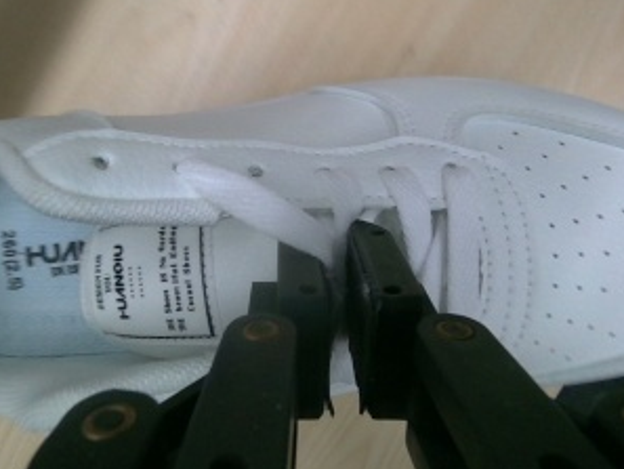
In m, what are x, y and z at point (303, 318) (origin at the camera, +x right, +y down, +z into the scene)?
(-0.002, 0.015, 0.083)

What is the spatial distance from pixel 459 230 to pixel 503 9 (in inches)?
4.87

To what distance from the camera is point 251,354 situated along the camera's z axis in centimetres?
6.7

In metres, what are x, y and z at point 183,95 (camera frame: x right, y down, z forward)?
(-0.055, -0.060, 0.193)

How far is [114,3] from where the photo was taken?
0.185 metres

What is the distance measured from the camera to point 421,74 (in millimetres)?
203

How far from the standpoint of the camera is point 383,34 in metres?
0.199

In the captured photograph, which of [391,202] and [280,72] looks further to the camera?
[280,72]

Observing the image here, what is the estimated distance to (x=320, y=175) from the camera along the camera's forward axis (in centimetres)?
12.8

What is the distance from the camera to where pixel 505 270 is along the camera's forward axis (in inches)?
5.95

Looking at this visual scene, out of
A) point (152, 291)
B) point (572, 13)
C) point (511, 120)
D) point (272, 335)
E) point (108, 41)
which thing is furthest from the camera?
point (572, 13)

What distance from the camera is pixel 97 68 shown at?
0.188 m

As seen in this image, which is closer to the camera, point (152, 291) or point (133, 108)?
point (152, 291)

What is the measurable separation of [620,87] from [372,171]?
0.153 metres

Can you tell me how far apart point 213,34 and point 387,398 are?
167 mm

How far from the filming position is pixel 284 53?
0.642ft

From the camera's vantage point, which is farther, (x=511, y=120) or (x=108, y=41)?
(x=108, y=41)

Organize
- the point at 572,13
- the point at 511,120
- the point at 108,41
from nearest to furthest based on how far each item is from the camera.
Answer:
the point at 511,120
the point at 108,41
the point at 572,13

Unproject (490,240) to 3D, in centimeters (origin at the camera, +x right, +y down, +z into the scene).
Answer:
(5.6, 0.2, 14.8)

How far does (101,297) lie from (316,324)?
0.241ft

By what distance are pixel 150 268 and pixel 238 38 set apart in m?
0.117

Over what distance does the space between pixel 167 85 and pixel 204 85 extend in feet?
0.053

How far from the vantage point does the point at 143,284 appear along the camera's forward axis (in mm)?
123
